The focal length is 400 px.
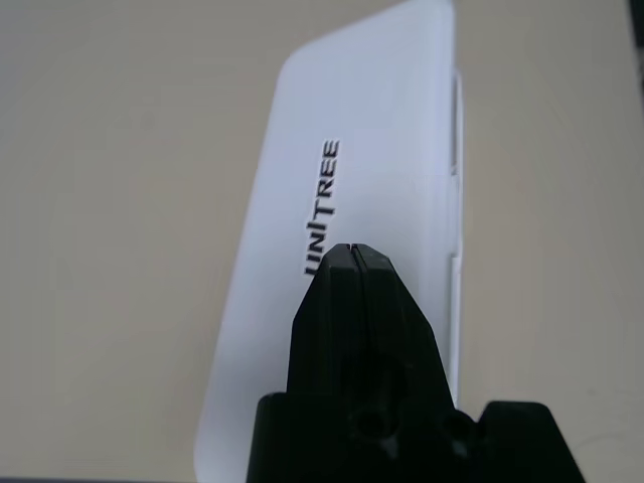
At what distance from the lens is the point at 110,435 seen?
169 millimetres

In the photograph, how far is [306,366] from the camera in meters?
0.074

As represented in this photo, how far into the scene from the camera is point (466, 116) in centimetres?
19.0

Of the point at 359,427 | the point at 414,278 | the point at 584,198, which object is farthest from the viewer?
the point at 584,198

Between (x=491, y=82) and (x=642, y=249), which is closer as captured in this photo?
(x=642, y=249)

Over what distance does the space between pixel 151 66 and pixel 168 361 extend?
0.631 ft

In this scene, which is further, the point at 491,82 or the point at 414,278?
the point at 491,82

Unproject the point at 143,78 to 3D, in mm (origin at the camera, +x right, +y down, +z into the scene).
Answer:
(-115, -107, 256)

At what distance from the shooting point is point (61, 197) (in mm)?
231

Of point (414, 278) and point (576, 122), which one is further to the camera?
point (576, 122)

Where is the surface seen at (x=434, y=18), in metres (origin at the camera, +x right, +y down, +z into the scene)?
(0.044, -0.088, 0.155)

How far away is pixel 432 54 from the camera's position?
0.495ft

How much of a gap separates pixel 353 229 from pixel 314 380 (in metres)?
0.081

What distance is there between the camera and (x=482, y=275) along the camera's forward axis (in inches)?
6.34

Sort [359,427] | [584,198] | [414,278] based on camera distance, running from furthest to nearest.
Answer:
1. [584,198]
2. [414,278]
3. [359,427]

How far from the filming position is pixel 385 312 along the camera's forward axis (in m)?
0.081

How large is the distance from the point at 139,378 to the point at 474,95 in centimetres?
20.5

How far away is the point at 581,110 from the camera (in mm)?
176

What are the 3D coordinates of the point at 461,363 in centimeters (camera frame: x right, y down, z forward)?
(5.3, 4.5, 15.0)

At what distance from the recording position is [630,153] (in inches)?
6.45

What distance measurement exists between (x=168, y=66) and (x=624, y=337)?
0.278 metres

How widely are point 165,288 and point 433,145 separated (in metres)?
0.137

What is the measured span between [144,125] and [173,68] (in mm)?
44
